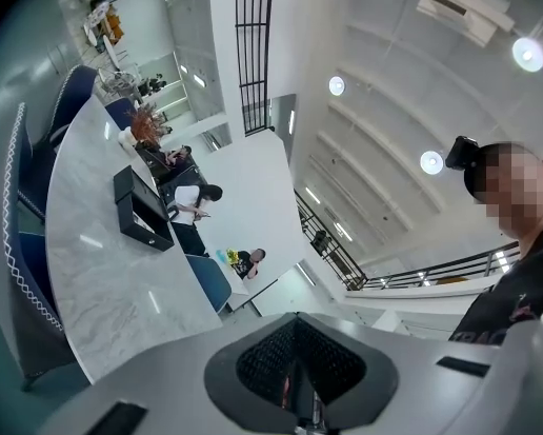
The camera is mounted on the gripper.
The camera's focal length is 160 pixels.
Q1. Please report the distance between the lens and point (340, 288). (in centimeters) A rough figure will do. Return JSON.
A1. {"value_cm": 410}

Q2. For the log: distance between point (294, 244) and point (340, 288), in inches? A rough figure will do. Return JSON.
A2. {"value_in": 85}

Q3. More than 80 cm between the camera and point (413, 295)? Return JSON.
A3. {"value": true}

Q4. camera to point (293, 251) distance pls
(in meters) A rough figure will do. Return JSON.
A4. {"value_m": 3.50}

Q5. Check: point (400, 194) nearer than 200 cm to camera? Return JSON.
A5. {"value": false}

